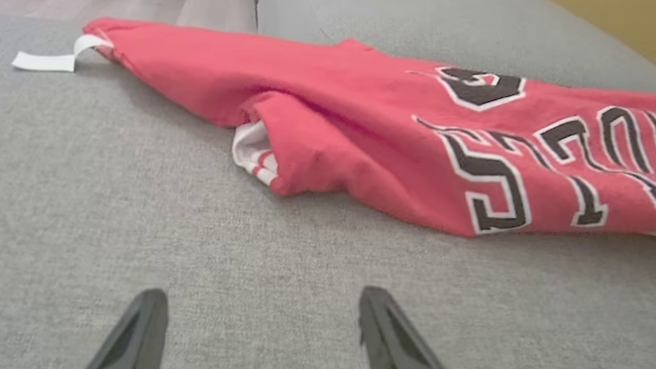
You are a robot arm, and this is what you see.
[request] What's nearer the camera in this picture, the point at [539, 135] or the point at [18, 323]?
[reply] the point at [18, 323]
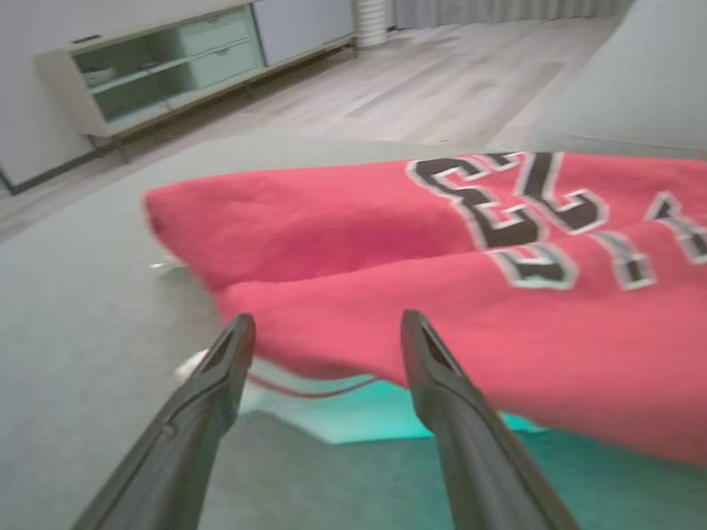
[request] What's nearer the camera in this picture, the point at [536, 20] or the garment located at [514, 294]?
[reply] the garment located at [514, 294]
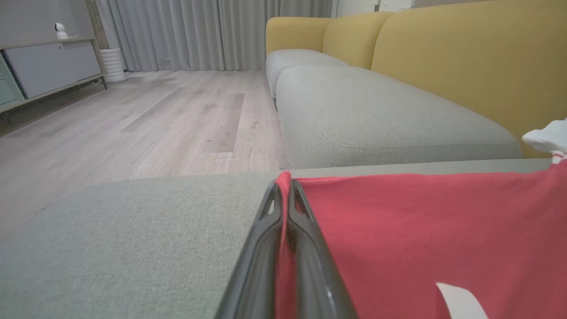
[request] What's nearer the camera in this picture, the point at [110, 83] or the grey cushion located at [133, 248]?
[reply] the grey cushion located at [133, 248]
